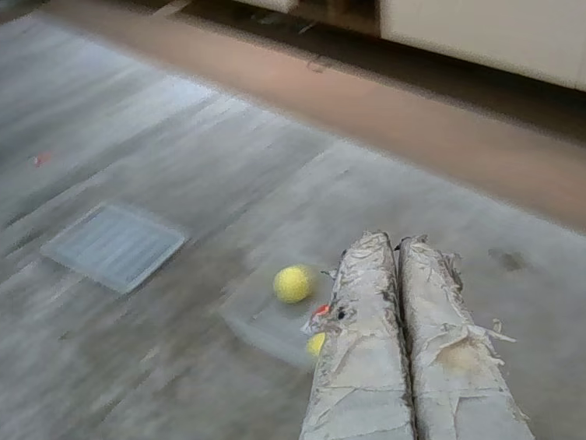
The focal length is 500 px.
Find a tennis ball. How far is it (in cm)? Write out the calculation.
Location: (296, 279)
Endpoints: (274, 289), (313, 279)
Apparent size = √((313 − 274)² + (289 − 279)²) = 40 px
True size ≈ 7.4 cm
Depth = focal length × true size ÷ apparent size = 500 × 7.4 ÷ 40 = 92.5 cm
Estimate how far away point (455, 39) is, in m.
1.33
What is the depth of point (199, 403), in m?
0.82
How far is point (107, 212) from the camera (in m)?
1.15
